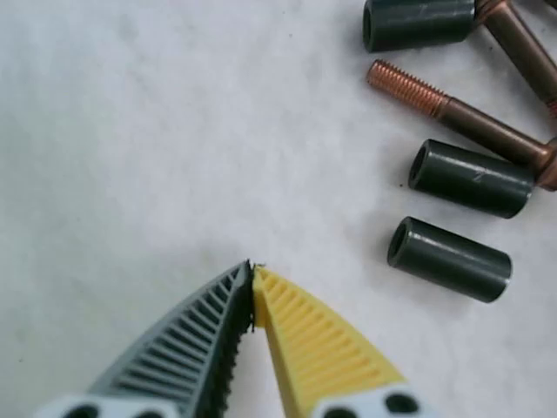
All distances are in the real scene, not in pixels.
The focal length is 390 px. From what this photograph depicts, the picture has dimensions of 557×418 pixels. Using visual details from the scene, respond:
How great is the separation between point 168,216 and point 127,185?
2.0 cm

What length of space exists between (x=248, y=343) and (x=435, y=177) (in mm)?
85

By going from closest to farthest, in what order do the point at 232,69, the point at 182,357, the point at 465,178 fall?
the point at 182,357, the point at 465,178, the point at 232,69

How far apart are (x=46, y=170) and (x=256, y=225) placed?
0.084 metres

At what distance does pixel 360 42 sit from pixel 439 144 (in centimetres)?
5.3

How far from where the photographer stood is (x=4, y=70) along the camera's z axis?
0.159 metres

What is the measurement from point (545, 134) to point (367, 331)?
3.79 inches

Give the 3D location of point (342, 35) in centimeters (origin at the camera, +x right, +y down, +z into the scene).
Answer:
(2.5, -6.9, 15.4)

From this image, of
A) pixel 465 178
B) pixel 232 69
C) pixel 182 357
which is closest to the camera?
pixel 182 357

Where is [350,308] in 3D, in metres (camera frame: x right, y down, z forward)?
(0.025, 0.034, 0.137)

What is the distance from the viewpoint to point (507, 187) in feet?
0.419

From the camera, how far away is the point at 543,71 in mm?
138

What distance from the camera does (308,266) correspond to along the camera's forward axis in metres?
0.140

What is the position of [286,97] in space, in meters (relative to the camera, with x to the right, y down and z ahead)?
(0.003, -0.043, 0.151)

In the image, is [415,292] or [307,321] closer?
[307,321]

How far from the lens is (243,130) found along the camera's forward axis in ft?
0.492

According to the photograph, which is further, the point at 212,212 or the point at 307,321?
the point at 212,212

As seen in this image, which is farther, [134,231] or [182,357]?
[134,231]

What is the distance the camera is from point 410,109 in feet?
0.485

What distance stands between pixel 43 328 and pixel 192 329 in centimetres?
8.0

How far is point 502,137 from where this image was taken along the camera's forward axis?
0.137m

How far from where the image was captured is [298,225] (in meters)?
0.143

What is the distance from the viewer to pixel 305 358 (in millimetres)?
88
